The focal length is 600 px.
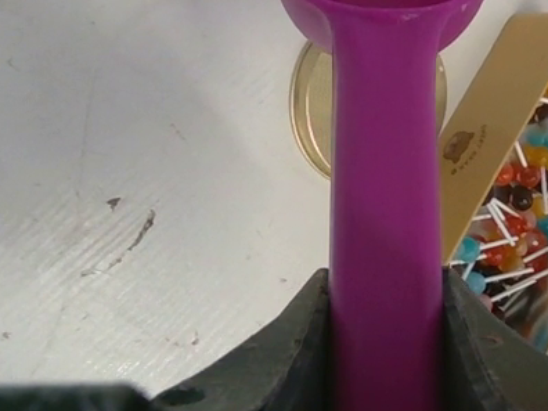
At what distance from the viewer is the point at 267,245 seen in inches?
11.00

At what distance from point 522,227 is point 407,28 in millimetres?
254

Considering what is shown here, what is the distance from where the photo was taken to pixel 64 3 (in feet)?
0.730

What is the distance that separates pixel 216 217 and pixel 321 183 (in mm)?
53

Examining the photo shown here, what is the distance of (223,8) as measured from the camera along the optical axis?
0.247 meters

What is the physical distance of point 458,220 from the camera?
0.881 ft

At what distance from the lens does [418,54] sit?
0.125 meters

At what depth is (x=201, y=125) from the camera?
0.254 metres

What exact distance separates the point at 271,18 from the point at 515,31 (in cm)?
14.2

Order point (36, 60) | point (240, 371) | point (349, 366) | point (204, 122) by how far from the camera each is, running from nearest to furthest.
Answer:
point (240, 371)
point (349, 366)
point (36, 60)
point (204, 122)

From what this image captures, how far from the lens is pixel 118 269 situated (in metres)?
0.251

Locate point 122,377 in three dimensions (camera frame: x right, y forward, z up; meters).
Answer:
(-0.061, 0.262, -0.071)

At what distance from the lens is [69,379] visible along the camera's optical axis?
0.828 ft

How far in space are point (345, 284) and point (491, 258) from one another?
0.818 feet

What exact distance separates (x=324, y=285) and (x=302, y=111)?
0.148 meters

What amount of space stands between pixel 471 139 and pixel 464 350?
222 mm

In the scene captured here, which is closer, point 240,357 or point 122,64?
point 240,357

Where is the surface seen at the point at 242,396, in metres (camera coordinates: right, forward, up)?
(-0.003, 0.075, -0.023)

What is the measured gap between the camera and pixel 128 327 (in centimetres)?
25.9

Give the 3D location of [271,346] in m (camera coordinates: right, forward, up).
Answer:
(0.000, 0.096, -0.022)

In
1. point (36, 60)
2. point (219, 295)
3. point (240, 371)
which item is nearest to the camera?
point (240, 371)

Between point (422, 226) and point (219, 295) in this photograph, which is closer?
point (422, 226)

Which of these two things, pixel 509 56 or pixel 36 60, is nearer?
pixel 36 60
